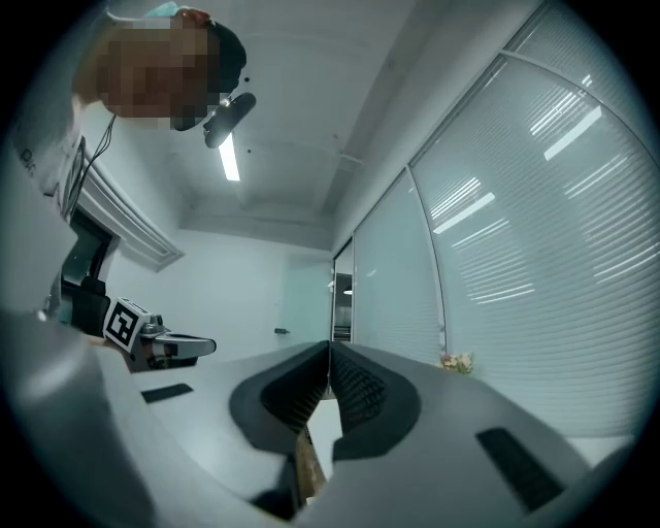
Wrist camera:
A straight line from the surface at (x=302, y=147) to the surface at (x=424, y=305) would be 2.5 metres long.
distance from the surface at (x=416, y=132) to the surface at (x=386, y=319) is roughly 1.5 metres
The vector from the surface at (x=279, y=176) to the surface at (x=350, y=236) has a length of 1.7 metres.
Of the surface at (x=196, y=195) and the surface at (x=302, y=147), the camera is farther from the surface at (x=196, y=195).
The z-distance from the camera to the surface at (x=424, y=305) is 0.8 metres.
